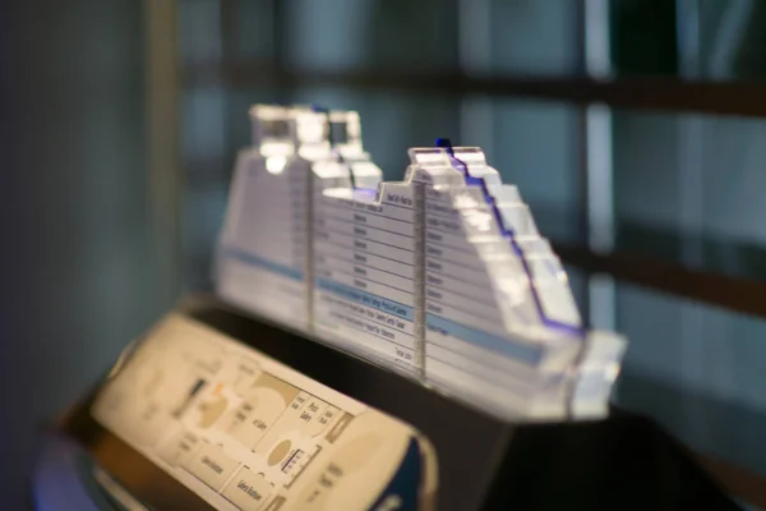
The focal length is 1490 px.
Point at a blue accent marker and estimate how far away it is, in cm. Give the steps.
Location: (506, 235)
Opposite edges: (444, 138), (577, 335)
Span in pixels = sqrt((577 - 444)^2 + (335 - 138)^2) = 238 px
Physical span ≈ 19.4 cm
Distance from the camera = focal length * physical span / span in pixels = 1490 * 19.4 / 238 = 121.5 cm
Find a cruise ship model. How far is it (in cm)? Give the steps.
Location: (410, 266)
Opposite edges: (238, 170), (613, 381)
Span in pixels = sqrt((613 - 238)^2 + (381 - 170)^2) = 430 px
Physical span ≈ 35.3 cm
Distance from the camera = focal length * physical span / span in pixels = 1490 * 35.3 / 430 = 122.3 cm
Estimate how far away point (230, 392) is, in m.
1.356
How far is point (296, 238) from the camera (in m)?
1.459
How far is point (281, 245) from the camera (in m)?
1.497
